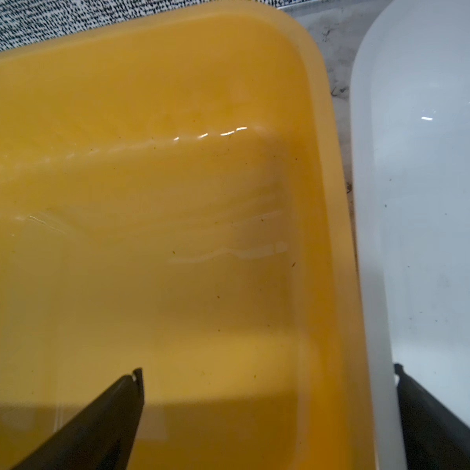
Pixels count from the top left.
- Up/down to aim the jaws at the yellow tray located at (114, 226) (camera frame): Up
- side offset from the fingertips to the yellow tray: 4in to the left
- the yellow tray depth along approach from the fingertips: 4in
